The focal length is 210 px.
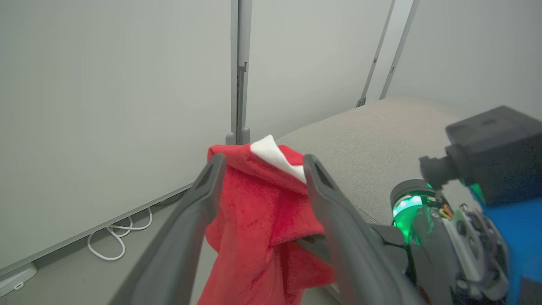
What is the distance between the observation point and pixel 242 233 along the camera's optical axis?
12.4 centimetres

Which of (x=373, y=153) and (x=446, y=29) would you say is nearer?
(x=373, y=153)

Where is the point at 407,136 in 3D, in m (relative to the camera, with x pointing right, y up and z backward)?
(0.408, 0.031, -0.616)

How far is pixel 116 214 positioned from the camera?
2.057 ft

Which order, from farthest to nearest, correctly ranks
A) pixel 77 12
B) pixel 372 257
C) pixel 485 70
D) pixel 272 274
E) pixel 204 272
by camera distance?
pixel 485 70, pixel 204 272, pixel 77 12, pixel 272 274, pixel 372 257

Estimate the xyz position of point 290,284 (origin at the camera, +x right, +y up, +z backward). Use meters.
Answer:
(0.014, -0.107, -0.158)

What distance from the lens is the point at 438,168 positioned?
92mm

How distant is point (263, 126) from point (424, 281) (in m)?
0.865

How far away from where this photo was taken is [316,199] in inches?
3.12

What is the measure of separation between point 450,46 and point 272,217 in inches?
56.53

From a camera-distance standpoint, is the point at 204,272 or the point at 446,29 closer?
the point at 204,272

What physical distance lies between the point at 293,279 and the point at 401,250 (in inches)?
3.20

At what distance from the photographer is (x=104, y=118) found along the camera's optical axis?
50.0cm

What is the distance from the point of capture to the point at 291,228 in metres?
0.128

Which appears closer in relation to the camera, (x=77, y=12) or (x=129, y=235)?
(x=77, y=12)

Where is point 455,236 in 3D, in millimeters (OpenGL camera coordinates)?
(102, -50, -111)

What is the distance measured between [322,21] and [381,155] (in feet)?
2.202

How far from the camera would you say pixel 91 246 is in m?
0.615

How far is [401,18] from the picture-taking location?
1.177 meters

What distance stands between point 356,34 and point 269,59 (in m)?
0.614

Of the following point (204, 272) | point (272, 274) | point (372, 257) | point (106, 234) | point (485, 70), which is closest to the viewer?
point (372, 257)

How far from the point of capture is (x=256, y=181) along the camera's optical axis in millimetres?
131

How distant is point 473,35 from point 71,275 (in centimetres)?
185.1
